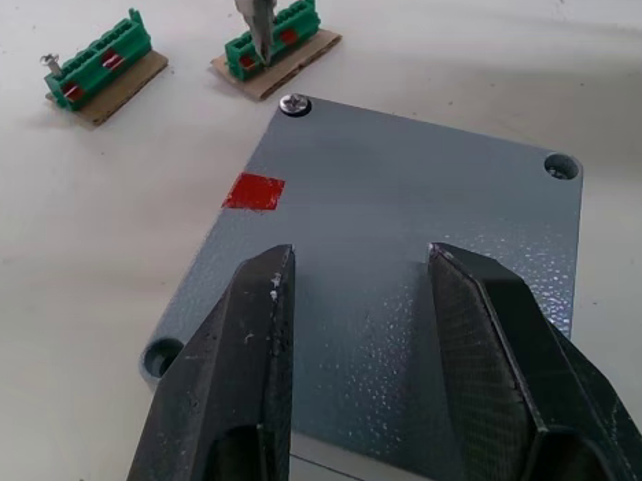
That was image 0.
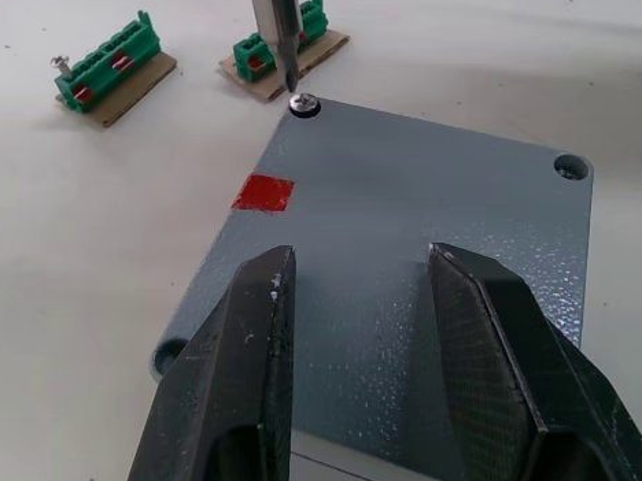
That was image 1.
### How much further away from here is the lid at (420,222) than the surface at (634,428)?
Looks like 4.7 centimeters.

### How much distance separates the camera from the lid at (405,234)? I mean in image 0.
Roughly 10.7 centimeters.

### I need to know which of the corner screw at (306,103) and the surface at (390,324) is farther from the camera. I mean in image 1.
The corner screw at (306,103) is deeper.

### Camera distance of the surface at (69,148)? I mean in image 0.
Roughly 20.4 centimeters.

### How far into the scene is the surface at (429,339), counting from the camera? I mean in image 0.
I'd say 9.5 centimeters.

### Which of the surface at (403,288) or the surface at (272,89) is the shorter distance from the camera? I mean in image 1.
It looks like the surface at (403,288) is nearer.

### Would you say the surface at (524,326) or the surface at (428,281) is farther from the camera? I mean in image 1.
The surface at (428,281), by depth.

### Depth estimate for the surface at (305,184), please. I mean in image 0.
That's 11.8 centimeters.

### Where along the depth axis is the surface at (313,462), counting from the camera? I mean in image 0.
The surface at (313,462) sits about 9.7 centimeters away.

